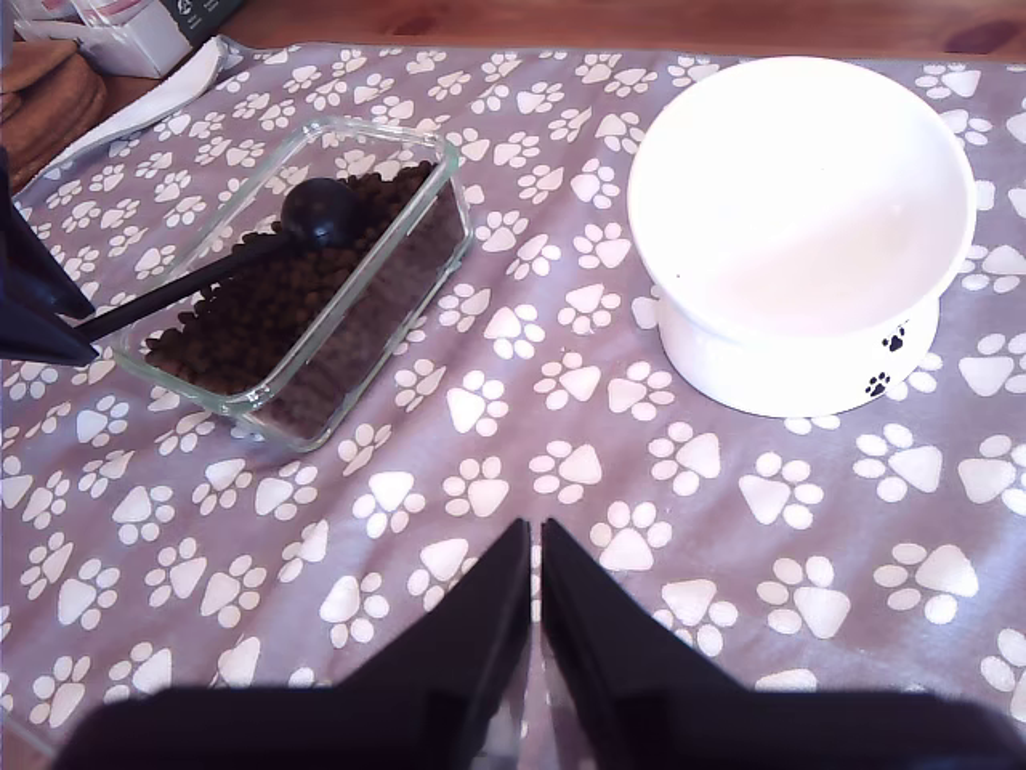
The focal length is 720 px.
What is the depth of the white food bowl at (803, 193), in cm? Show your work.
Actual span ≈ 15.0 cm
Edges: (763, 60), (857, 405)
Span in the image = √((857 - 763)² + (405 - 60)²) = 358 px
Depth = focal length × actual span / span in the image = 720 × 15.0 / 358 = 30.2 cm
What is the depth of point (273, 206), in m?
0.446
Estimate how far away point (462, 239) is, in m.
0.413
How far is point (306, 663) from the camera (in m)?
0.306
